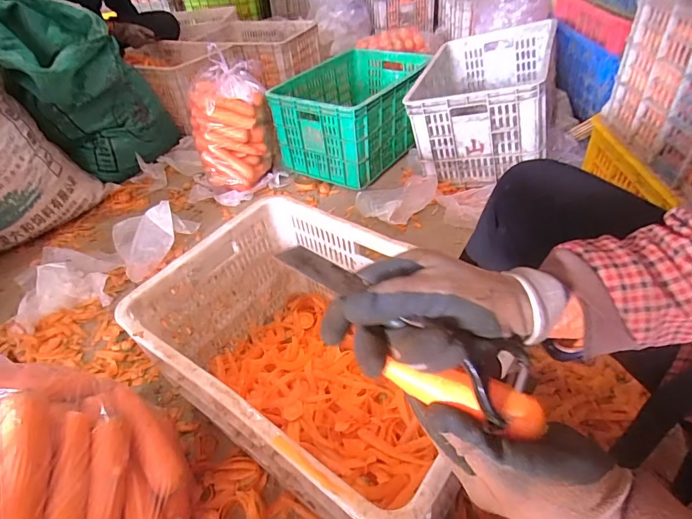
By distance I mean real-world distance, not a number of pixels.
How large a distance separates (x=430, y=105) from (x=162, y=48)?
145.3cm

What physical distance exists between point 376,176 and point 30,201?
100.0 cm

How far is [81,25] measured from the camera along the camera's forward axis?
1325mm

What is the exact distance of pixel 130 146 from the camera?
4.586ft

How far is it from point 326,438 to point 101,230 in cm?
100.5

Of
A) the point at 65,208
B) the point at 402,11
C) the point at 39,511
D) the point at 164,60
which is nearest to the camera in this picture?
the point at 39,511

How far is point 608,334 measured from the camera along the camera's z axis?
1.009 ft

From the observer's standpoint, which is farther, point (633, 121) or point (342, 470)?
point (633, 121)

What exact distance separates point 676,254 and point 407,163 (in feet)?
3.506

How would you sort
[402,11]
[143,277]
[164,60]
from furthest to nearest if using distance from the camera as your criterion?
[402,11]
[164,60]
[143,277]

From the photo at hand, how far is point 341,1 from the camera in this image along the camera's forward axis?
7.999 ft

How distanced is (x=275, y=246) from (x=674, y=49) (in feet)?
2.489

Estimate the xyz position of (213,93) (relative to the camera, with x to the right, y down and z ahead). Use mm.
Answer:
(-384, -479, 1192)

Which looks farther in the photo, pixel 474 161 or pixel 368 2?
pixel 368 2

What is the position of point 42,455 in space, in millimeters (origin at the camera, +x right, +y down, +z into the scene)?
(-379, 244, 518)

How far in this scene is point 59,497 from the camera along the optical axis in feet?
1.713

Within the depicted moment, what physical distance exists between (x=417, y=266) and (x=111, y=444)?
525 millimetres

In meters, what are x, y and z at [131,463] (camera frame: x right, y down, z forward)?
(-0.300, 0.284, 0.577)

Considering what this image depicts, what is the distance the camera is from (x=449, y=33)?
6.684ft

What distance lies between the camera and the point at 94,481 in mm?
546

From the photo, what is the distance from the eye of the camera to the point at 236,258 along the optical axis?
77.8 cm

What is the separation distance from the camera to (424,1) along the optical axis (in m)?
2.162
